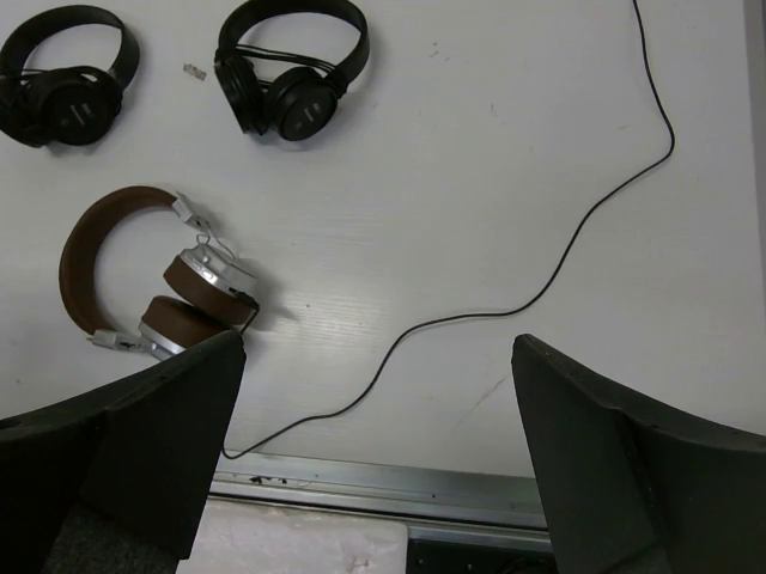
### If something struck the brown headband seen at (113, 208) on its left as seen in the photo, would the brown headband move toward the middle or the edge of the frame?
the middle

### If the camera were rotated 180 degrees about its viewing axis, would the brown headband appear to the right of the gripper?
yes

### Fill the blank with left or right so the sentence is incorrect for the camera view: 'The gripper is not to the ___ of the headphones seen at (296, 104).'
right

